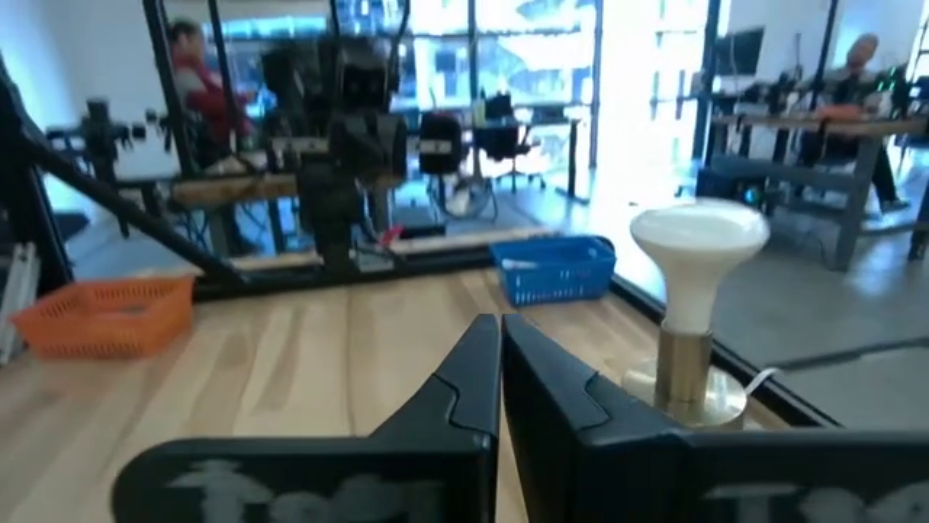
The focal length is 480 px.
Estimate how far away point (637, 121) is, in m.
4.716
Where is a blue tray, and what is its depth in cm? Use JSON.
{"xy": [556, 269], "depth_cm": 59.6}
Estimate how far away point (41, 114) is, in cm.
316.1
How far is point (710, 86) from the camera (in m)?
3.942
